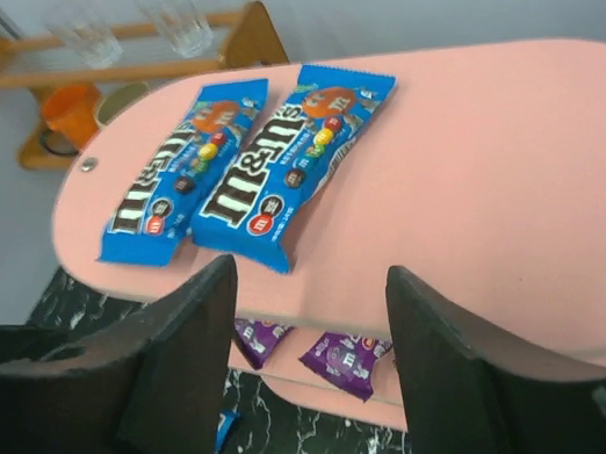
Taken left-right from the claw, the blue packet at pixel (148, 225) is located 8.6 cm to the left.
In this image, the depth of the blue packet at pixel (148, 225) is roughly 24.5 cm.
